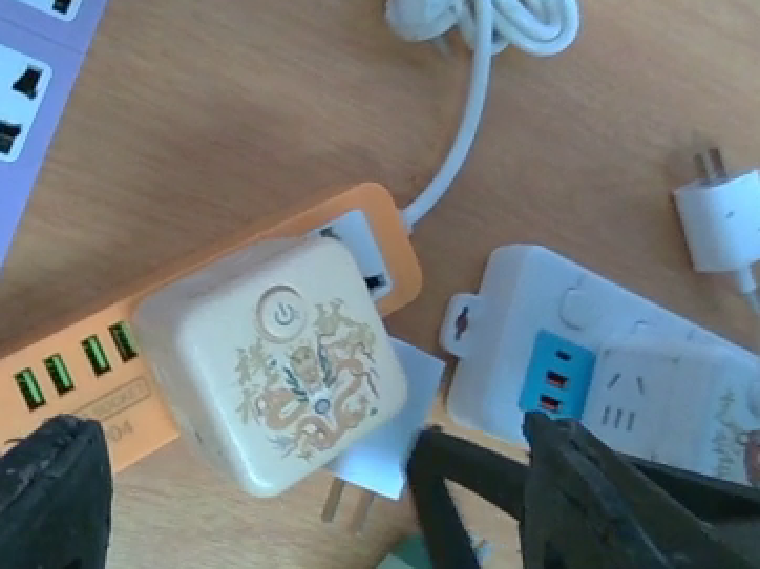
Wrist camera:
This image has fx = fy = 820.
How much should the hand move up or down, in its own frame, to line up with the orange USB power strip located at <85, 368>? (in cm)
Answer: The up/down move of the end effector in its own frame that lines it up with the orange USB power strip located at <85, 368> is 9.4 cm down.
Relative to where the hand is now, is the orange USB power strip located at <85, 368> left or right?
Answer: The orange USB power strip located at <85, 368> is positioned to the gripper's left.
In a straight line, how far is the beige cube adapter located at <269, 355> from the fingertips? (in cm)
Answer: The separation between the fingertips and the beige cube adapter located at <269, 355> measures 12.4 cm.
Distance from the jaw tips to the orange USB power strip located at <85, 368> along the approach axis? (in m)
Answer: Depth-wise, along the approach, the orange USB power strip located at <85, 368> lies in front of the fingers by 0.131 m.
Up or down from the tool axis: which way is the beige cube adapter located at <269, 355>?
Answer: In gripper coordinates, the vertical direction toward the beige cube adapter located at <269, 355> is down.
